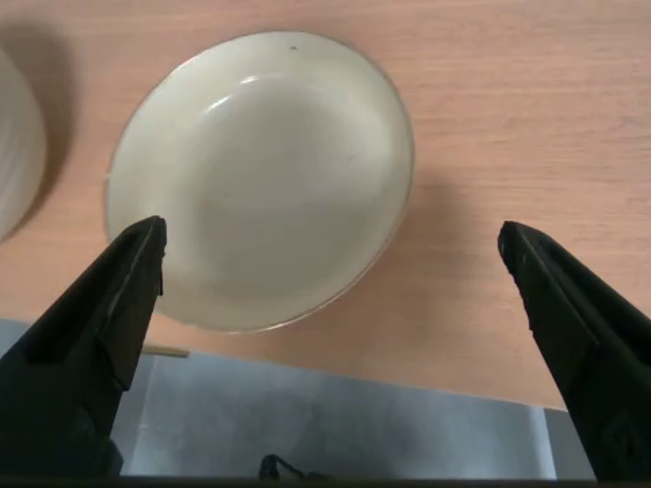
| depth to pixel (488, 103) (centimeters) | 20.7 |
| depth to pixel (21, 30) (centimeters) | 29.6 |
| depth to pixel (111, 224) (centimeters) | 21.0 |
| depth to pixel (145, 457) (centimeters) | 96.4 |
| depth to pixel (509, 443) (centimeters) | 81.3 |
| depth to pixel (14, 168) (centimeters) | 19.6 |
